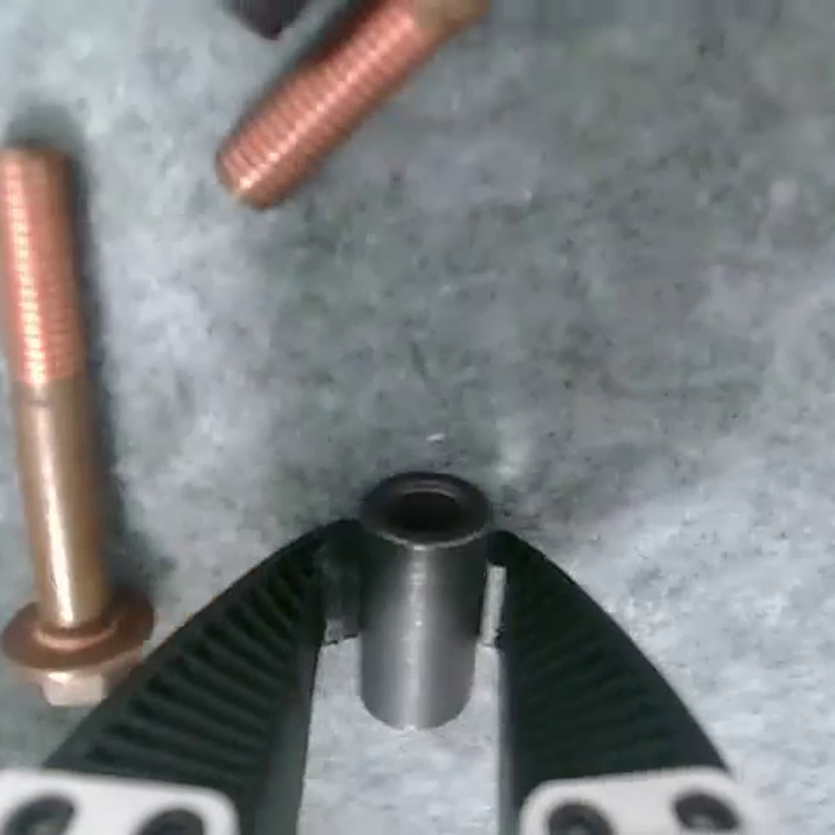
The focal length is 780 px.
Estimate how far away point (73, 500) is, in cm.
10.3
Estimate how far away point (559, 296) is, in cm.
10.3
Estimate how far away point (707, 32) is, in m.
0.089
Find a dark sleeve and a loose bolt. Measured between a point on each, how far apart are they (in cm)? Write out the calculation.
Dark sleeve: at (427, 635), depth: about 10.3 cm
Loose bolt: at (49, 400), depth: about 9.7 cm
Offset across the image: about 5.6 cm
Depth offset = 10.3 - 9.7 = 0.6 cm
Distance = sqrt(offset across the image^2 + depth offset^2) = sqrt(5.6^2 + 0.6^2) = 5.6 cm
